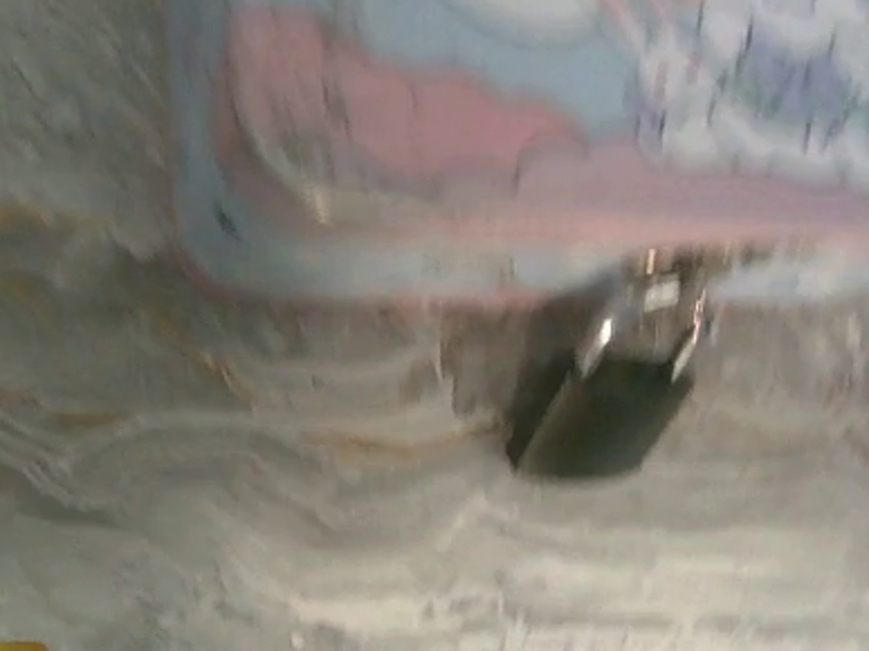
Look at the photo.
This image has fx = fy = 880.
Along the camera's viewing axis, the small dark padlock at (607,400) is 0.177 metres out.
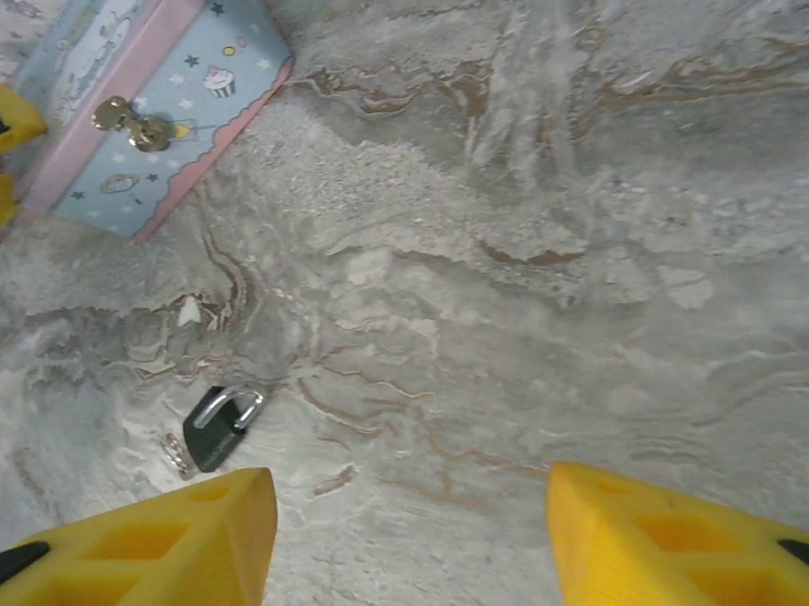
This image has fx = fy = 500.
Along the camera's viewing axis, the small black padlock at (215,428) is 0.238 metres out.
